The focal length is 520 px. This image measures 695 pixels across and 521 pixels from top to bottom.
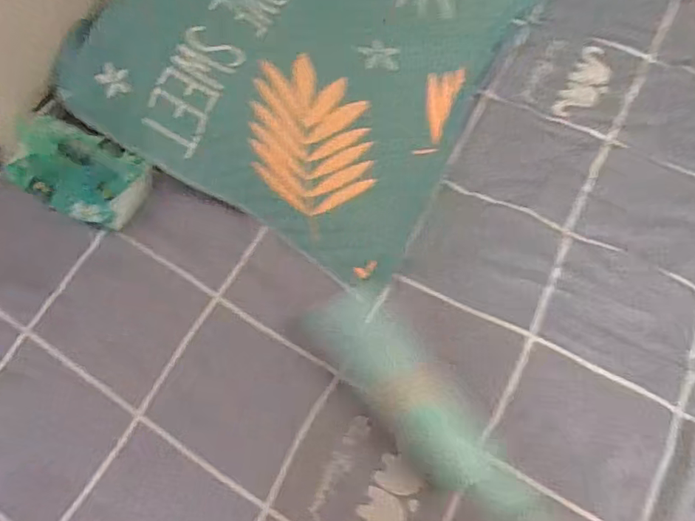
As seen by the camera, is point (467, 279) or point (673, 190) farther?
point (673, 190)

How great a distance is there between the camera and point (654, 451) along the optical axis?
57.0cm

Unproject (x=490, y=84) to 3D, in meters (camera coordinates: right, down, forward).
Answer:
(0.182, -0.231, 0.724)

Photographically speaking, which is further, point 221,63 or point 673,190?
point 673,190

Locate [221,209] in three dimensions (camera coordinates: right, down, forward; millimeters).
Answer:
(-150, -61, 602)

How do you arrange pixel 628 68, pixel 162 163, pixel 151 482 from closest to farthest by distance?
1. pixel 151 482
2. pixel 162 163
3. pixel 628 68

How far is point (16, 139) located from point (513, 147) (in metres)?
0.61

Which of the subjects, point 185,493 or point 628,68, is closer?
point 185,493

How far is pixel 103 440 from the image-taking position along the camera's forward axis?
1.835ft

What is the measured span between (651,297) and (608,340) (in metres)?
0.07

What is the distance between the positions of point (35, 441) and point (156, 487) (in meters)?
0.15

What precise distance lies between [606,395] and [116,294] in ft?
1.73

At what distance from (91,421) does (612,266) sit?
619mm

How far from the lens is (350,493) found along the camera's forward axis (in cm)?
52.8

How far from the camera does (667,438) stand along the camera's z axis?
57.5 centimetres

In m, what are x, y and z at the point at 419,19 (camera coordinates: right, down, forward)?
(0.086, -0.305, 0.684)

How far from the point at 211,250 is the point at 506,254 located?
13.35 inches

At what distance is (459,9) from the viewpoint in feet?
2.26

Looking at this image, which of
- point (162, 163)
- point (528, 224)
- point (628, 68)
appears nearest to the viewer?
point (162, 163)

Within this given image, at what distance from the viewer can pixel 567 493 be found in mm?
550

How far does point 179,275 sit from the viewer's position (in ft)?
1.87

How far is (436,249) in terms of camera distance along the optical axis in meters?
0.63

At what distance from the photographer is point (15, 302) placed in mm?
568
